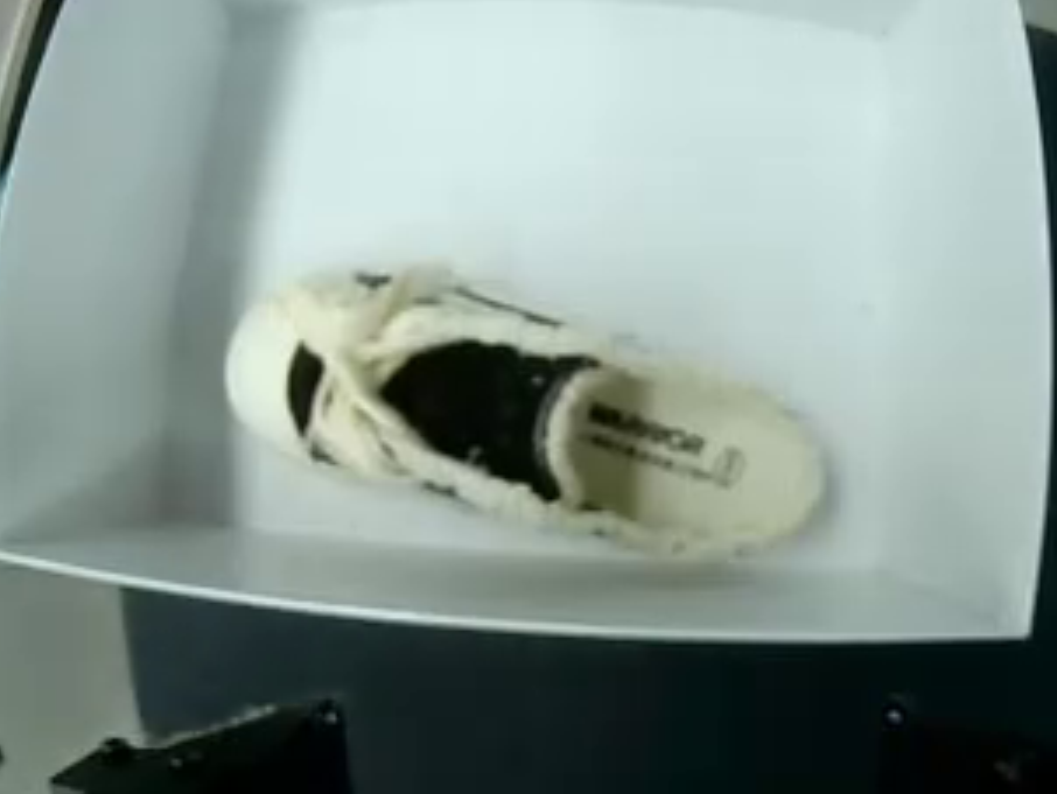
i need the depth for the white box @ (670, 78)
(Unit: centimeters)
34.1 centimeters.

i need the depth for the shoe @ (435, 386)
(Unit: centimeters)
28.9 centimeters.

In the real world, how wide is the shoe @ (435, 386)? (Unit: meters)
0.078 meters.

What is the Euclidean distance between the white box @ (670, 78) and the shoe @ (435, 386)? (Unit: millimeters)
200 millimeters.

